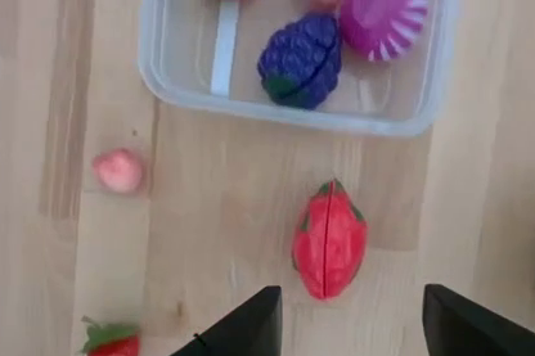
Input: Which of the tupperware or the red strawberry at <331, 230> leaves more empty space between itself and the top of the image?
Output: The red strawberry
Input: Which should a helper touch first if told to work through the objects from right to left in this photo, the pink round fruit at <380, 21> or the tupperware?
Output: The pink round fruit
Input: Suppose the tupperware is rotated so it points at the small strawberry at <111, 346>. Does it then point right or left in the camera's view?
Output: Left
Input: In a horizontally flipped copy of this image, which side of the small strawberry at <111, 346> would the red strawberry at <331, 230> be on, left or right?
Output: Left
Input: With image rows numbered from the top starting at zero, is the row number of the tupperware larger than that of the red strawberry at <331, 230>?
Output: No
